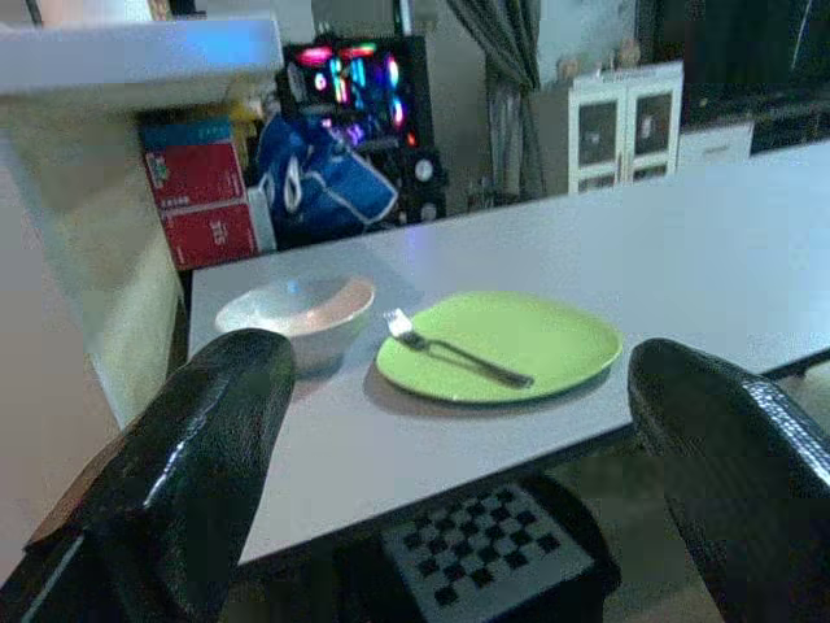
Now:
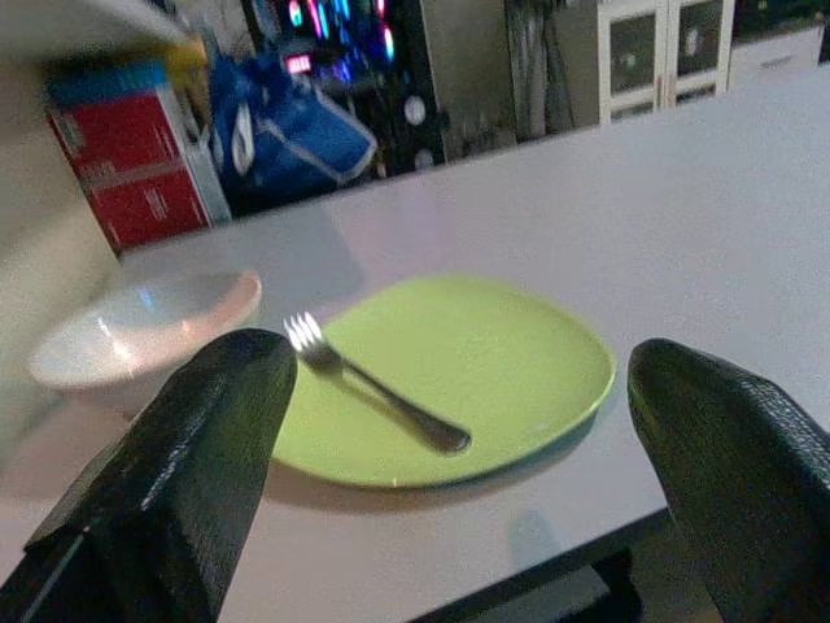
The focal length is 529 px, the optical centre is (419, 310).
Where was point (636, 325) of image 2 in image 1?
[627, 322]
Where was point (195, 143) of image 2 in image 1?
[254, 184]
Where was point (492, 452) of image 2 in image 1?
[546, 387]
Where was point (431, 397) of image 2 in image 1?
[500, 360]
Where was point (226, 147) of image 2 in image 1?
[278, 189]
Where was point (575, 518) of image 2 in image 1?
[606, 413]
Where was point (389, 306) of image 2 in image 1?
[452, 309]
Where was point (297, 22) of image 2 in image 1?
[320, 88]
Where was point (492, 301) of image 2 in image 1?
[527, 307]
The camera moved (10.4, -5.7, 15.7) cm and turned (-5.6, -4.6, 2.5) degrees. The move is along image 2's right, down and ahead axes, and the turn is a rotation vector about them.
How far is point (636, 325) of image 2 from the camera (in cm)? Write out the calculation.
Match in image 1: (627, 322)
Lens distortion: small
Corrected for the turn = (627, 322) rotated by (5.6, 4.6, -2.5) degrees = (678, 259)
Parallax in y = 259 − 325 = -66 px
Pixels from centre = 259 − 310 = -51 px
Depth = (focal length × move down − pixels from centre × move ahead) ÷ parallax = (529 × (-5.7) − (-51) × 15.7) ÷ (-66) = (-3015.3 − (-800.7)) ÷ (-66) = -2214.6 ÷ (-66) = 33.6 cm
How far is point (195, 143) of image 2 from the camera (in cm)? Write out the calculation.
Match in image 1: (254, 184)
Lens distortion: small
Corrected for the turn = (254, 184) rotated by (5.6, 4.6, -2.5) degrees = (289, 138)
Parallax in x = 289 − 195 = 94 px
Pixels from centre = 289 − 419 = -130 px
Depth = (focal length × move right − pixels from centre × move ahead) ÷ parallax = (529 × 10.4 − (-130) × 15.7) ÷ 94 = (5501.6 − (-2041)) ÷ 94 = 7542.6 ÷ 94 = 80.2 cm
